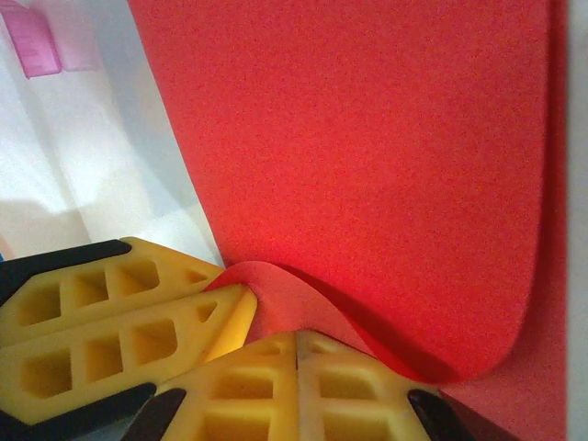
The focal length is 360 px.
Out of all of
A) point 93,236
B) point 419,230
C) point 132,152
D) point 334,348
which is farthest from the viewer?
point 93,236

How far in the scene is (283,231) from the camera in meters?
0.086

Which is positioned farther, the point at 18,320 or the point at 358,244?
the point at 18,320

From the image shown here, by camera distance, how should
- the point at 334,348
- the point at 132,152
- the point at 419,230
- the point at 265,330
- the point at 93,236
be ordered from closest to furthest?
the point at 419,230
the point at 334,348
the point at 265,330
the point at 132,152
the point at 93,236

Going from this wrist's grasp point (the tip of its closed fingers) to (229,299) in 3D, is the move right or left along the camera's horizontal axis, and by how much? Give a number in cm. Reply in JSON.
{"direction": "left", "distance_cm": 1.9}

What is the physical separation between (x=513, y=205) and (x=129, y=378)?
86 millimetres

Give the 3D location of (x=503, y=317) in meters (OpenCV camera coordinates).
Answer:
(0.030, 0.014, 0.050)

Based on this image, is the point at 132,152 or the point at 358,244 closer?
the point at 358,244

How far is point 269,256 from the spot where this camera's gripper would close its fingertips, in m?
0.025

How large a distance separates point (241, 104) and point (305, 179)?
0.024m

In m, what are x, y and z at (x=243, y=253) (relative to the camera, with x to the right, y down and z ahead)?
(-0.014, 0.009, 0.105)

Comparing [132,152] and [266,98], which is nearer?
[266,98]

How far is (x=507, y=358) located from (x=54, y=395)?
95 mm

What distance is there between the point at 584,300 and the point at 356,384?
0.149 ft

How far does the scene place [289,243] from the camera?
3.37 inches

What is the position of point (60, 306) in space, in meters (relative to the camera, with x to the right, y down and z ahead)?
(-0.065, 0.024, 0.100)

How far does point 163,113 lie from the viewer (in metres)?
0.125

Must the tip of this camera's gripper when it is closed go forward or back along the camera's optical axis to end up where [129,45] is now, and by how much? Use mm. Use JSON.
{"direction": "forward", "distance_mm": 33}

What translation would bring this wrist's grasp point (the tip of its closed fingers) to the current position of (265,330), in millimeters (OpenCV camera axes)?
(-10, 0, 16)

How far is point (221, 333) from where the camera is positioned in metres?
0.096

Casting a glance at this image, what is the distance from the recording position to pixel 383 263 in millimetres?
65

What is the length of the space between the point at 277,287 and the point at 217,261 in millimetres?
50

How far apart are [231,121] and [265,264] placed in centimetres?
3.6

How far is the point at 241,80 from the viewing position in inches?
3.06

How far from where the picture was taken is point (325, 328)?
0.084 meters

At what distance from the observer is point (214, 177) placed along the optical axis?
0.102 metres

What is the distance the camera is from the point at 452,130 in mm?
47
